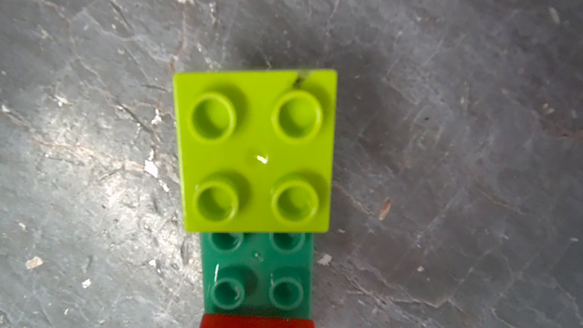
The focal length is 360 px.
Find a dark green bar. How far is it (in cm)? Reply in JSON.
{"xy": [258, 274], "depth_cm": 9.4}
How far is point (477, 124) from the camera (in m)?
0.11
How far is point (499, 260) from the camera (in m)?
0.12
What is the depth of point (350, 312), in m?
0.13
